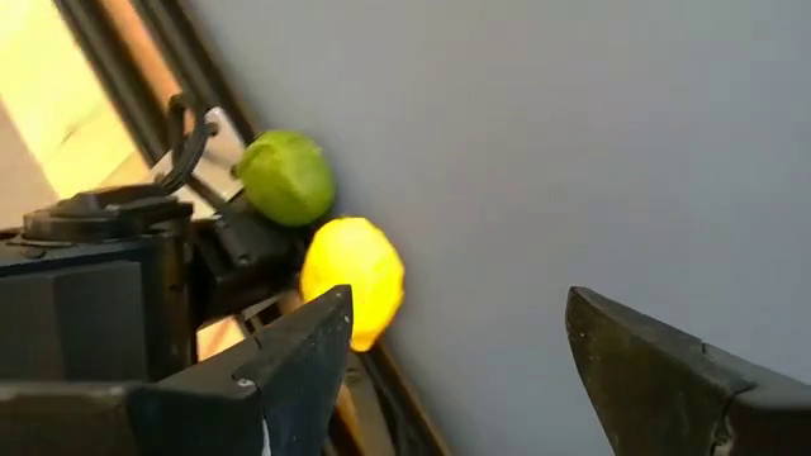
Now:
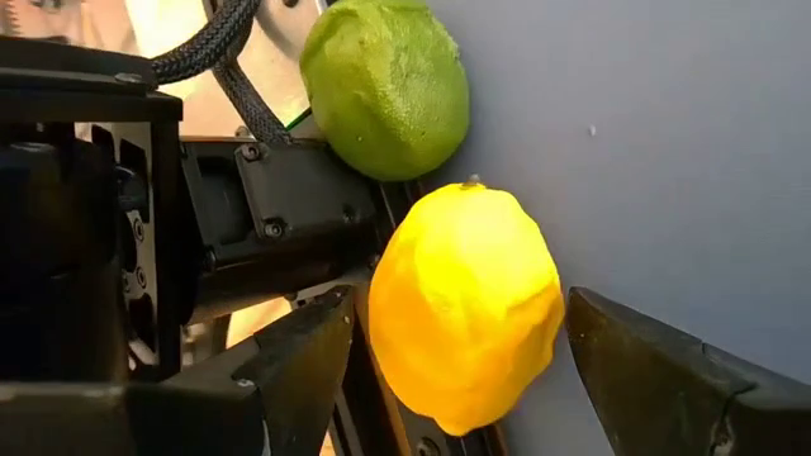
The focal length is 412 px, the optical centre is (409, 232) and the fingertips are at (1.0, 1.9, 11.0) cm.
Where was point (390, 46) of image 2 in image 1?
[290, 159]
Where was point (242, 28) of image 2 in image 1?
[198, 156]
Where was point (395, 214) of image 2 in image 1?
[301, 244]
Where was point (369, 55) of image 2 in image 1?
[280, 165]
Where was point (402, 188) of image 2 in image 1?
[301, 231]
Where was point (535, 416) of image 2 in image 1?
[414, 331]
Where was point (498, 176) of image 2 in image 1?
[356, 213]
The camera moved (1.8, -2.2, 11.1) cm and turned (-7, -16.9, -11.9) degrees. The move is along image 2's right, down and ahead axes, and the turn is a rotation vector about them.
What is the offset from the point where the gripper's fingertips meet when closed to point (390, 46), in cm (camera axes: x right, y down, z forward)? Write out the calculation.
Same point in image 1: (290, 159)
Lens distortion: small
Corrected for the turn = (290, 159) rotated by (7, 16.9, 11.9) degrees = (435, 99)
Parallax in y = 99 - 46 = 53 px
Pixels from centre = 99 - 232 = -133 px
Depth = (focal length * move down - pixels from centre * move ahead) / parallax = (412 * (-2.2) - (-133) * 11.1) / 53 = (-906.4 - (-1476.3)) / 53 = 569.9 / 53 = 10.8 cm
Right of the camera = (x - centre x) * depth / focal length = (390 - 409) * 10.8 / 412 = -0.5 cm
Down from the camera = (y - centre y) * depth / focal length = (46 - 232) * 10.8 / 412 = -4.9 cm
Offset = (right, down, depth) - fingertips = (-0.5, -4.9, 10.8) - (1.0, 1.9, 11.0) = (-1.5, -6.8, -0.2) cm
Between the fingers? no
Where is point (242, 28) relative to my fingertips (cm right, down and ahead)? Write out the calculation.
Same point in image 1: (198, 156)
Lens distortion: small
Corrected for the turn = (198, 156) rotated by (7, 16.9, 11.9) degrees = (353, 84)
Parallax in x = 353 - 242 = 111 px
Pixels from centre = 353 - 409 = -56 px
Depth = (focal length * move right - pixels from centre * move ahead) / parallax = (412 * 1.8 - (-56) * 11.1) / 111 = (741.6 - (-621.6)) / 111 = 1363.2 / 111 = 12.3 cm
Right of the camera = (x - centre x) * depth / focal length = (242 - 409) * 12.3 / 412 = -5.0 cm
Down from the camera = (y - centre y) * depth / focal length = (28 - 232) * 12.3 / 412 = -6.1 cm
Offset = (right, down, depth) - fingertips = (-5.0, -6.1, 12.3) - (1.0, 1.9, 11.0) = (-6.0, -8.0, 1.3) cm
Between the fingers? no
